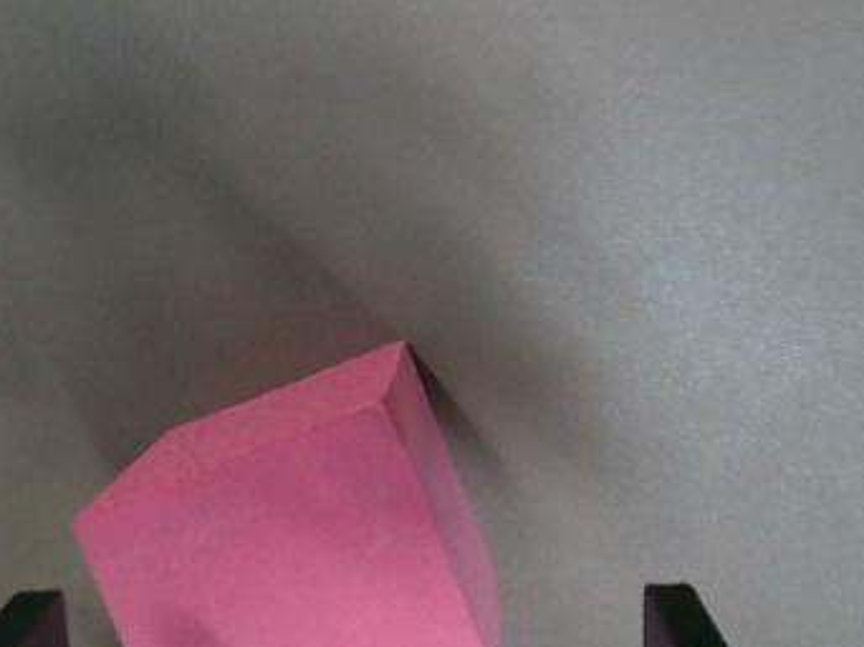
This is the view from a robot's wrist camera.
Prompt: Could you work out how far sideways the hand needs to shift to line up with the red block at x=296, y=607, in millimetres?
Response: left: 10mm

